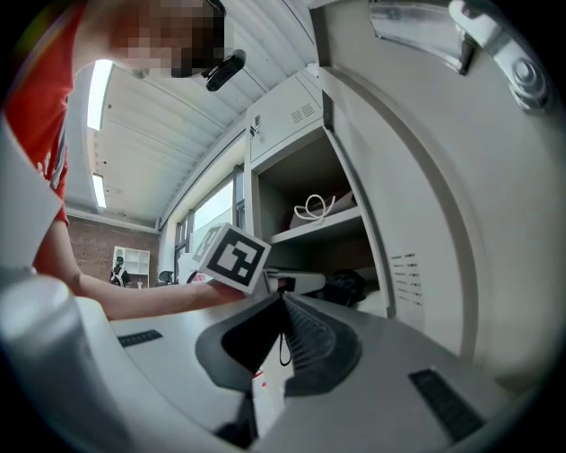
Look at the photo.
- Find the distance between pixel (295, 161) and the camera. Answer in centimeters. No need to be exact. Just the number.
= 38
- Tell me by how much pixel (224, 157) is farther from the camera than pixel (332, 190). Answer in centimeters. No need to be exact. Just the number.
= 107
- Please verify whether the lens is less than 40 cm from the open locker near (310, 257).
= no
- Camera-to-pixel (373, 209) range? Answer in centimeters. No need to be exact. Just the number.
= 19
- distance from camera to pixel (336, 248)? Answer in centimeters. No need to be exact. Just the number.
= 59
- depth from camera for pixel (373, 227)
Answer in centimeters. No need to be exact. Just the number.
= 19
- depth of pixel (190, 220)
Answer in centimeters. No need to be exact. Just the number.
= 266
